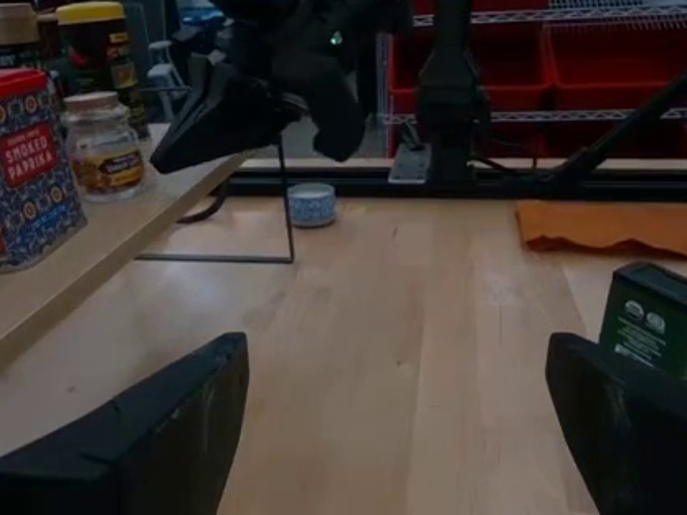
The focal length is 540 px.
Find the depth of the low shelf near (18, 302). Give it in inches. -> 8.8
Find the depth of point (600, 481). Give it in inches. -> 3.4
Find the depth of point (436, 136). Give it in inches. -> 27.1
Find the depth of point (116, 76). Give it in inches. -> 17.0
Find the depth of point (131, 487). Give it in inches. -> 2.4
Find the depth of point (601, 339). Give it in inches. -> 14.7
